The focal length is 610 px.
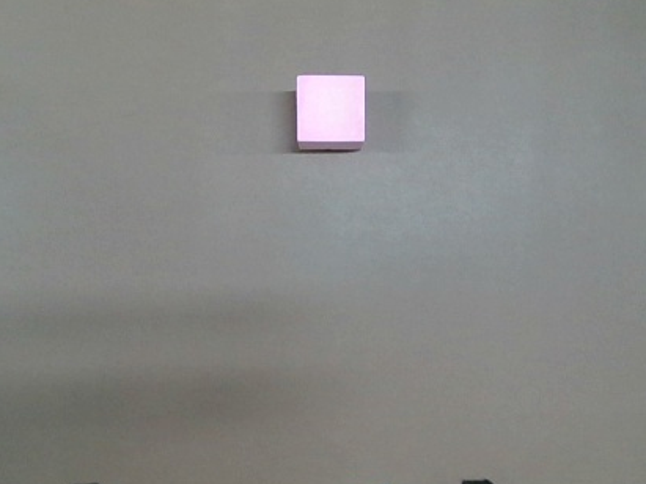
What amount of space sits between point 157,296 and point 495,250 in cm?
34.7

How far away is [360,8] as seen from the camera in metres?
0.617

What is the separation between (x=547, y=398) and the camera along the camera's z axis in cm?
62.5

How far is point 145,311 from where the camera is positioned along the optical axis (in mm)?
615

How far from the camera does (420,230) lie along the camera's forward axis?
620 millimetres

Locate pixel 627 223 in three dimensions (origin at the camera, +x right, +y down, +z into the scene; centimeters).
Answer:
(31.4, -1.8, 62.4)

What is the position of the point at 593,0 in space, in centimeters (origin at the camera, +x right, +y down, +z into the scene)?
(27.4, -24.4, 62.1)

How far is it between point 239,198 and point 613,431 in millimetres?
459

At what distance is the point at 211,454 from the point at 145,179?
28.9cm

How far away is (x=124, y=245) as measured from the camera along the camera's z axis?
61.3 cm

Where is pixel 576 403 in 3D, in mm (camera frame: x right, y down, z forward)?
(264, 168, 625)

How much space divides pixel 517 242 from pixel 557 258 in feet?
0.145

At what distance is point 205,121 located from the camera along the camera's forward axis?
0.615 m

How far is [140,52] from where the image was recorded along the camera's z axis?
0.612 meters

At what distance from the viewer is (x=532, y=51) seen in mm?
620

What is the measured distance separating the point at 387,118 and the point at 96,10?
30.8 centimetres

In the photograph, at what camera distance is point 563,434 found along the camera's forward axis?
24.63 inches

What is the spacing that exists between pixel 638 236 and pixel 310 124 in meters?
0.358
